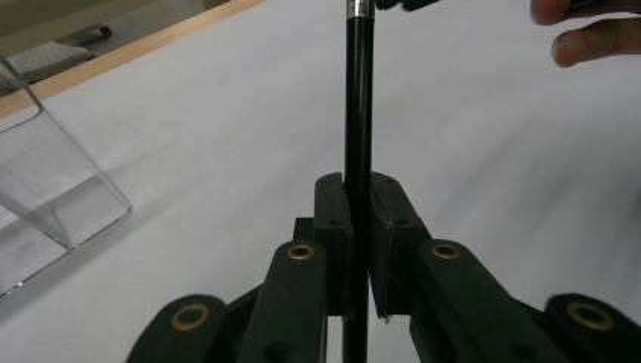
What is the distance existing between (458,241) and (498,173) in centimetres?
6.3

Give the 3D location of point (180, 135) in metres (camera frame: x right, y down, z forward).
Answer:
(-0.118, -0.039, 0.274)

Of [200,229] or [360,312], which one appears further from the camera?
[200,229]

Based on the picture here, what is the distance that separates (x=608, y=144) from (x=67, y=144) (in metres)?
0.339

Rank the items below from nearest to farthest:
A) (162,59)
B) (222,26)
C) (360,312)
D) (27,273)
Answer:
(360,312) → (27,273) → (162,59) → (222,26)

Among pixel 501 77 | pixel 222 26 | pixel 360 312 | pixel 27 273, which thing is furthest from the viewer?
pixel 222 26

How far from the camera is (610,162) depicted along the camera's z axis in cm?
21.5

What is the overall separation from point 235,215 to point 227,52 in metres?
0.220

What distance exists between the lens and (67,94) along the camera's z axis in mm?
329

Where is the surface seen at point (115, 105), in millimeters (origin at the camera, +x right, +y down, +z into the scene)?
(-195, -72, 310)

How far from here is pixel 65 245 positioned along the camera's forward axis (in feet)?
0.664

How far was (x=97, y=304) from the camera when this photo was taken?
185 millimetres

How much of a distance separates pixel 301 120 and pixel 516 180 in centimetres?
16.3

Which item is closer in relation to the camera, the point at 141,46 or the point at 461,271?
the point at 461,271

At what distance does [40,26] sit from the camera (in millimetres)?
1084

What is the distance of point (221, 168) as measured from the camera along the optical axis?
0.805 ft

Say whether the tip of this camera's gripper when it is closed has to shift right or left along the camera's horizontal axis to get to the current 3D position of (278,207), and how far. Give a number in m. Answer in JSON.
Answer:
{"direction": "left", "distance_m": 0.037}

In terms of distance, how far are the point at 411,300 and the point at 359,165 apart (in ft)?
0.109

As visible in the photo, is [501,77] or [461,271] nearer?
[461,271]

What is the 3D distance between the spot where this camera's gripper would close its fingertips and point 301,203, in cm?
10.7

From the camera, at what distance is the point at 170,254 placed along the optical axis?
20.1cm

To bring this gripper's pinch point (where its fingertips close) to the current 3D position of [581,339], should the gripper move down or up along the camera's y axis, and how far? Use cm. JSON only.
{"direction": "down", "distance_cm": 1.6}

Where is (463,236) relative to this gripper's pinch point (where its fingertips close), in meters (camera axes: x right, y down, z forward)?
(0.074, 0.025, 0.078)

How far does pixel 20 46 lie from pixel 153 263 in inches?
52.85

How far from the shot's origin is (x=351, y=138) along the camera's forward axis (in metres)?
0.082

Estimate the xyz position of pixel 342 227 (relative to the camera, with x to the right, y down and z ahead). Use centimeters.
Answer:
(0.5, 1.0, 7.0)

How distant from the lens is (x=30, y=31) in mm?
1074
